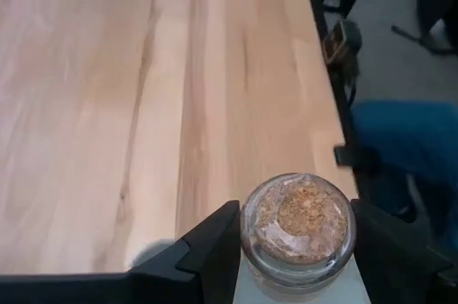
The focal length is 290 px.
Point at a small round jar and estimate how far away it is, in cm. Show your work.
Pixel: (298, 220)
Endpoints: (241, 237), (354, 237)
Span in pixels = 354 - 241 = 113 px
Real span ≈ 3.5 cm
Distance = focal length × real span / span in pixels = 290 × 3.5 / 113 = 9.0 cm
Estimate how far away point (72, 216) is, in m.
0.232
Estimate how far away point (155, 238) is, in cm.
24.3
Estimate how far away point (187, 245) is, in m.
0.069
